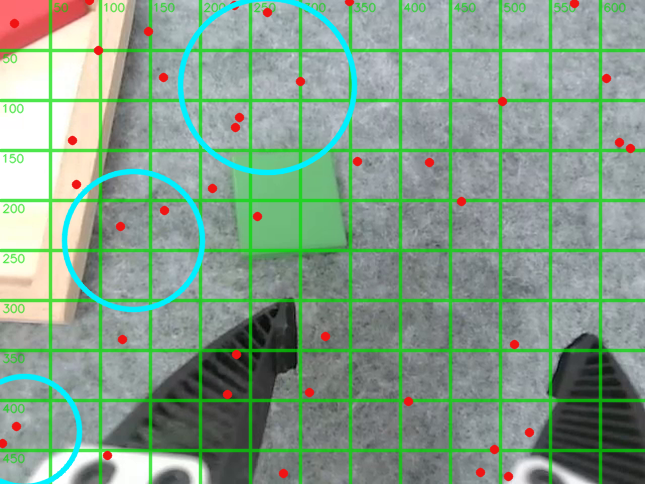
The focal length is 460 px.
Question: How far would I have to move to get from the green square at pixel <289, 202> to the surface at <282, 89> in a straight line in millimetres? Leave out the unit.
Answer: 48

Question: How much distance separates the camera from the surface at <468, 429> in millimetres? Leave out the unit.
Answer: 156

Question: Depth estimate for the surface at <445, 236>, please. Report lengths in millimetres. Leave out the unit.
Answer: 171

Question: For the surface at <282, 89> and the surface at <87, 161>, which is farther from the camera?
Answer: surface at <282, 89>

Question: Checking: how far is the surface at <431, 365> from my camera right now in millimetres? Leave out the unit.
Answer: 159

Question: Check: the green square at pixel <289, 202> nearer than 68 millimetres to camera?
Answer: No

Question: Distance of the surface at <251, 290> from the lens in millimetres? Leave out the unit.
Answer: 154

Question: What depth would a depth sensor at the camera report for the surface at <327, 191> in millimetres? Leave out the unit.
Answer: 159

